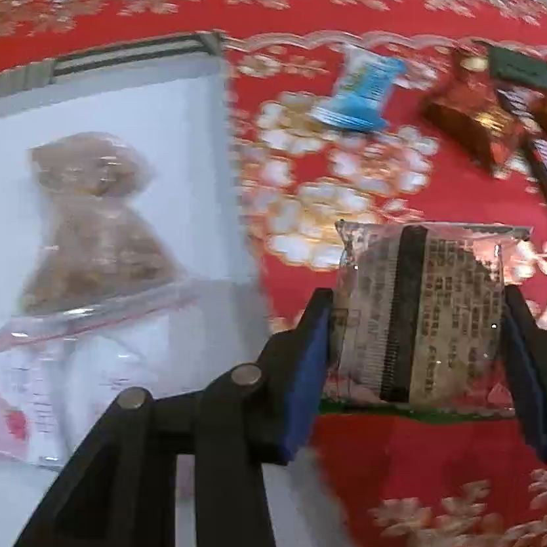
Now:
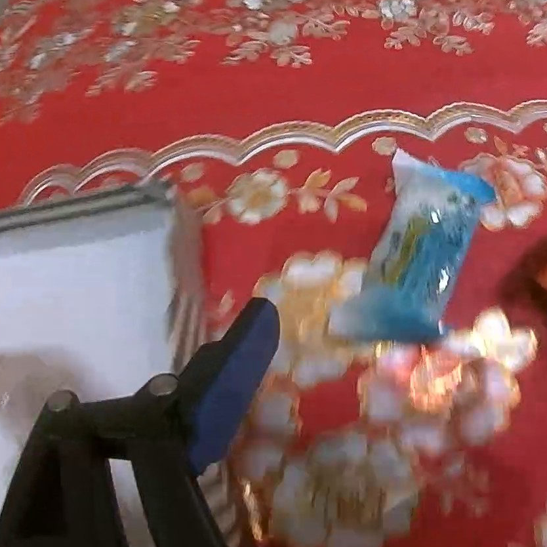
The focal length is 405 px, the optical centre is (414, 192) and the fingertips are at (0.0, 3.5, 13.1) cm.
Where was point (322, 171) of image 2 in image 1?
[299, 56]
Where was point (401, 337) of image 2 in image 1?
[355, 121]
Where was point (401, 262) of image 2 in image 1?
[354, 84]
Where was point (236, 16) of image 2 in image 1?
out of view
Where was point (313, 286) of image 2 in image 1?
[298, 105]
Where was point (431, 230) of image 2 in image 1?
[370, 72]
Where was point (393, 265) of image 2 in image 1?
[349, 85]
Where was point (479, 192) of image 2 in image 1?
[396, 64]
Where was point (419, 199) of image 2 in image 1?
[361, 59]
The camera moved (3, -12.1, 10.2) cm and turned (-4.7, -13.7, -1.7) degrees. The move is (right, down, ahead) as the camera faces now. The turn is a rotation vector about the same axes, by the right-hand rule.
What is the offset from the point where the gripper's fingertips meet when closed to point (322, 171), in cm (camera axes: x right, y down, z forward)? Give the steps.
Same point in image 1: (299, 56)
Lens distortion: too large to triangulate
Estimated depth ≈ 19.3 cm
Right of the camera = (x − centre x) × depth / focal length = (322 − 414) × 19.3 / 405 = -4.4 cm
Down from the camera = (y − centre y) × depth / focal length = (171 − 192) × 19.3 / 405 = -1.0 cm
From the fingertips = (right, down, depth) − fingertips = (-4.4, -1.0, 19.3) − (0.0, 3.5, 13.1) = (-4.4, -4.5, 6.2) cm
Between the fingers? no
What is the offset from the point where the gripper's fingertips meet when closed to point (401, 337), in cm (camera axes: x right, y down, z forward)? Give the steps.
Same point in image 1: (355, 121)
Lens distortion: small
Corrected for the turn = (355, 121) rotated by (4.7, 13.7, 1.7) degrees = (455, 86)
Parallax in y = 86 − 337 = -251 px
Pixels from centre = 86 − 192 = -106 px
Depth = (focal length × move down − pixels from centre × move ahead) / parallax = (405 × (-12.1) − (-106) × 10.2) / (-251) = (-4900.5 − (-1081.2)) / (-251) = -3819.3 / (-251) = 15.2 cm
Right of the camera ≈ -0.5 cm
Down from the camera ≈ 5.7 cm
From the fingertips = (right, down, depth) − fingertips = (-0.5, 5.7, 15.2) − (0.0, 3.5, 13.1) = (-0.5, 2.2, 2.1) cm
Between the fingers? no
